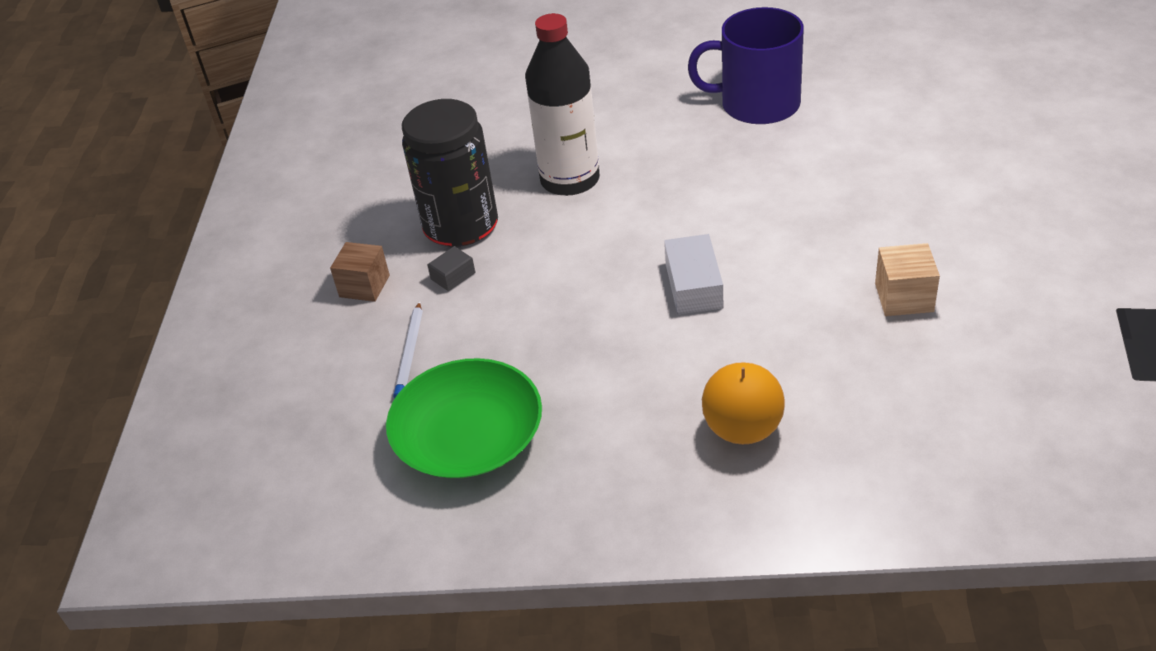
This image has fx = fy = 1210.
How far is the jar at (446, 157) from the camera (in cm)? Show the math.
Actual size ≈ 14.3 cm
Opposite edges: (435, 100), (464, 245)
Apparent size = √((464 - 435)² + (245 - 100)²) = 148 px
Depth = focal length · actual size / apparent size = 1210 · 14.3 / 148 = 116.9 cm
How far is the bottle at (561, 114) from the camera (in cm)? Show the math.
Actual size ≈ 18.8 cm
Opposite edges: (550, 13), (570, 194)
Apparent size = √((570 - 550)² + (194 - 13)²) = 182 px
Depth = focal length · actual size / apparent size = 1210 · 18.8 / 182 = 125.0 cm
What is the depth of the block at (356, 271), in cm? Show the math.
Actual size ≈ 5.9 cm
Opposite edges: (330, 268), (389, 275)
Apparent size = √((389 - 330)² + (275 - 268)²) = 59 px
Depth = focal length · actual size / apparent size = 1210 · 5.9 / 59 = 121.0 cm
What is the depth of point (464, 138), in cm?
112.3
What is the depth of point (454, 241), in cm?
119.4
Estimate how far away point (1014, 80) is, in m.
1.319
